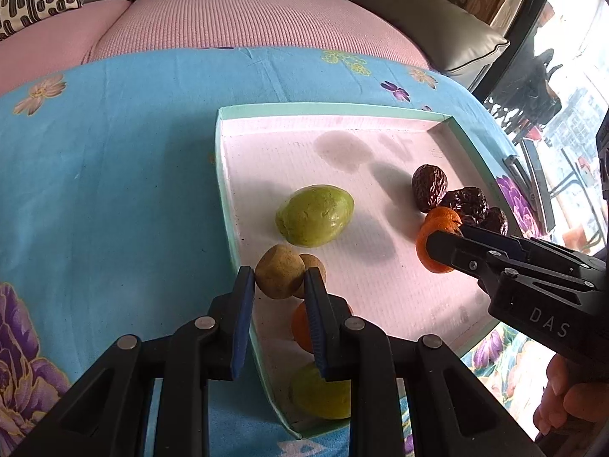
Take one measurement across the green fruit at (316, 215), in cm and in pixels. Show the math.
True size ≈ 3.7 cm
Edges: (294, 193), (337, 236)
Apparent size = √((337 - 294)² + (236 - 193)²) = 61 px
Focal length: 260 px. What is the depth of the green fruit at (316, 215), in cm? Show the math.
Distance from the camera = focal length · true size / apparent size = 260 · 3.7 / 61 = 15.8 cm
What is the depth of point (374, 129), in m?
0.256
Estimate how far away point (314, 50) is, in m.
0.338
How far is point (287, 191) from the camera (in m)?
0.196
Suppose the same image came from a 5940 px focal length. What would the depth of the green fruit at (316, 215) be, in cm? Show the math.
Distance from the camera = focal length · true size / apparent size = 5940 · 3.7 / 61 = 360.3 cm
